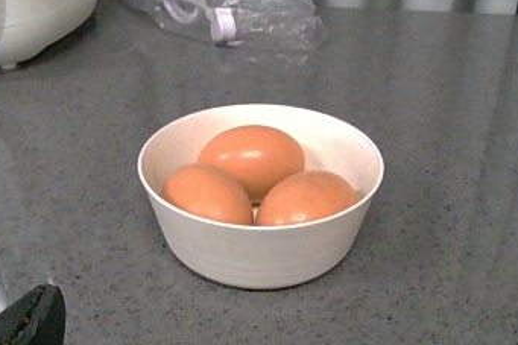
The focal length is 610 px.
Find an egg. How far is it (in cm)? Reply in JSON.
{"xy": [304, 196], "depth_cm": 27.1}
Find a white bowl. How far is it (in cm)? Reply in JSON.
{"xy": [251, 257], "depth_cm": 26.1}
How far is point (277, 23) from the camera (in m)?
0.573
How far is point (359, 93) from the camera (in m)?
0.489
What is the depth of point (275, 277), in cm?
27.3
